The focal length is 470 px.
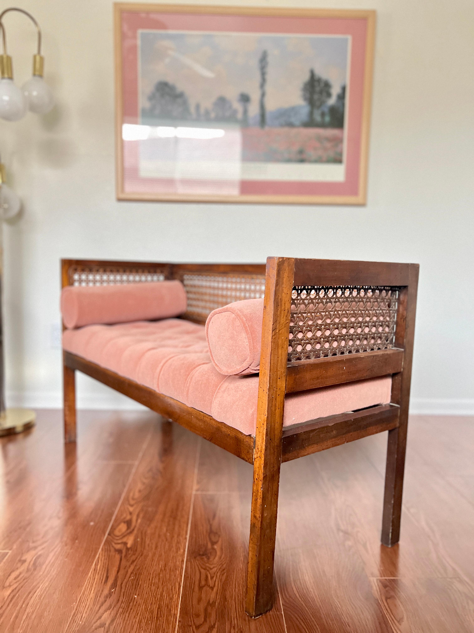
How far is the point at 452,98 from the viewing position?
83.6 inches

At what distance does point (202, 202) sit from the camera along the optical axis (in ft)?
7.05

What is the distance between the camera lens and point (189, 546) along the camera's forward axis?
1.14 m

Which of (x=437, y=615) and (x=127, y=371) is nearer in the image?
(x=437, y=615)

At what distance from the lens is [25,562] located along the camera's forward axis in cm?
105

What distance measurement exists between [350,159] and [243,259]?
65 cm

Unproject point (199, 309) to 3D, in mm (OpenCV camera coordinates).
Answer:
(-154, -27, 1952)

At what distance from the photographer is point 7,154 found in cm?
212

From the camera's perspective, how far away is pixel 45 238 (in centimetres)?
216

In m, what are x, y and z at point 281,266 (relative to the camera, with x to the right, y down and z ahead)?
(0.08, -0.09, 0.82)

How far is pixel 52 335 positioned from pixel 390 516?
168 centimetres

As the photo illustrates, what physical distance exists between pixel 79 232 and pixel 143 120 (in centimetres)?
57

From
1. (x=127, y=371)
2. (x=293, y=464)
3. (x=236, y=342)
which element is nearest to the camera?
(x=236, y=342)

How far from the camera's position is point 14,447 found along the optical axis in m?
1.73

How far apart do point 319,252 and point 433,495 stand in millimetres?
1144

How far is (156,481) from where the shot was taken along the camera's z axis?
1.48 meters

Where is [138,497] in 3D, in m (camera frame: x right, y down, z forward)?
(-0.28, 0.52, 1.37)

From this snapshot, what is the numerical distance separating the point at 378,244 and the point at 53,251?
149 centimetres

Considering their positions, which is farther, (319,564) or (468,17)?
(468,17)

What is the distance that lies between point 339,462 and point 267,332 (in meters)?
1.00

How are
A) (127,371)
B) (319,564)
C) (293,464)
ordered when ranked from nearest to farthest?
(319,564) → (127,371) → (293,464)

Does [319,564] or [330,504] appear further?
[330,504]

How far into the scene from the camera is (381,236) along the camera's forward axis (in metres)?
2.19
